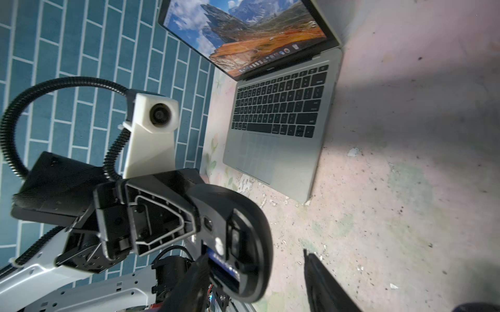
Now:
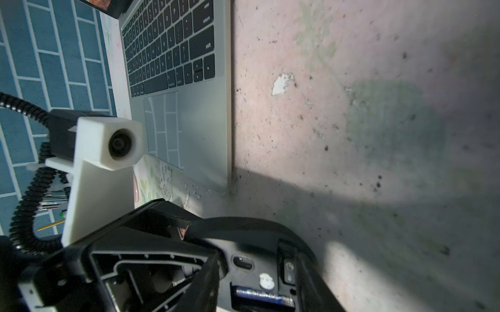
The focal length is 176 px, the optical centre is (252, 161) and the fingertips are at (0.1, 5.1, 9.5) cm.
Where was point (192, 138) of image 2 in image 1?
[283, 166]
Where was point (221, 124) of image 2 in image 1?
[310, 163]
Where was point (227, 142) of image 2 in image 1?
[312, 174]
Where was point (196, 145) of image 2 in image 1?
[286, 171]
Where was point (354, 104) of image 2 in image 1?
[392, 171]
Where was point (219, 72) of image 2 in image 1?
[316, 136]
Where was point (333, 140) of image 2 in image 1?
[380, 185]
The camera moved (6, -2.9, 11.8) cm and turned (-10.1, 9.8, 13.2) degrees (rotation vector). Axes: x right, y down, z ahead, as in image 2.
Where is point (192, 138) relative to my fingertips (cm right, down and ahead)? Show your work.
Match in image 1: (283, 166)
Lens distortion: small
With the camera's turn undone = (283, 166) rotated by (10.1, -9.8, -13.2) degrees = (250, 131)
Parallax in x = 250 - 192 = 58 px
Pixels from centre = 250 - 252 = -2 px
Depth = (focal length · move right - pixels from centre · move ahead) / parallax = (176 · 6 - (-2) · 11.8) / 58 = (1056 - (-23.6)) / 58 = 1079.6 / 58 = 18.6 cm
Right of the camera ≈ -6.4 cm
Down from the camera ≈ -2.2 cm
Offset = (right, down, depth) - fingertips = (-6.4, -2.2, 18.6) - (0.1, 5.1, 9.5) = (-6.5, -7.3, 9.1) cm
Between the fingers? no
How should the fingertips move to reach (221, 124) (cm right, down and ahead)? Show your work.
Match in image 1: (310, 163)
Lens distortion: small
With the camera's turn undone = (310, 163) rotated by (10.1, -9.8, -13.2) degrees = (275, 123)
Parallax in x = 275 - 221 = 54 px
Pixels from centre = 275 - 252 = 23 px
Depth = (focal length · move right - pixels from centre · move ahead) / parallax = (176 · 6 - 23 · 11.8) / 54 = (1056 - 271.4) / 54 = 784.6 / 54 = 14.5 cm
Right of the camera ≈ -2.5 cm
Down from the camera ≈ -2.8 cm
Offset = (right, down, depth) - fingertips = (-2.5, -2.8, 14.5) - (0.1, 5.1, 9.5) = (-2.6, -7.9, 5.0) cm
Between the fingers? no
